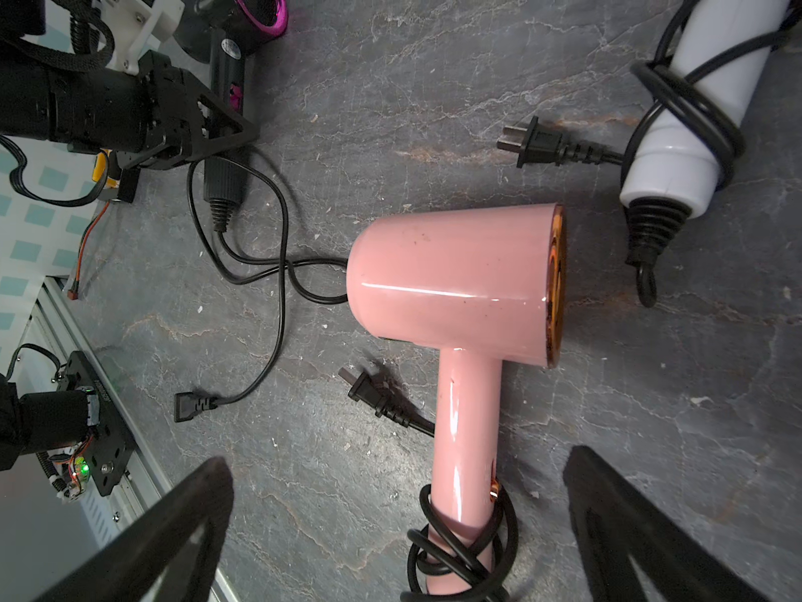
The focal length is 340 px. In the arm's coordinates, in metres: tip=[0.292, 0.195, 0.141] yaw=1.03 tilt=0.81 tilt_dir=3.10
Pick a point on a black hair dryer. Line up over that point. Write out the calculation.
Black hair dryer: pixel (231, 31)
Spot straight below the gripper: (470, 436)
Gap right in the image ≈ -0.229 m
Gap up in the image ≈ 0.342 m
Image right, in the arm's axes = (cos(yaw), sin(yaw)) = (cos(1.03), sin(1.03)) = (0.515, 0.857)
Image up, in the arm's axes = (-sin(yaw), cos(yaw)) = (-0.857, 0.515)
Move = gap right · image right + gap up · image up = -0.229 · (0.515, 0.857) + 0.342 · (-0.857, 0.515) = (-0.411, -0.020) m
Goal = tip + move = (0.292, 0.195) + (-0.411, -0.020) = (-0.119, 0.175) m
Distance to move = √((-0.411)² + (-0.020)²) = 0.411 m
Lined up before moving (within 0.02 m)? 0.411 ≥ 0.02, so no
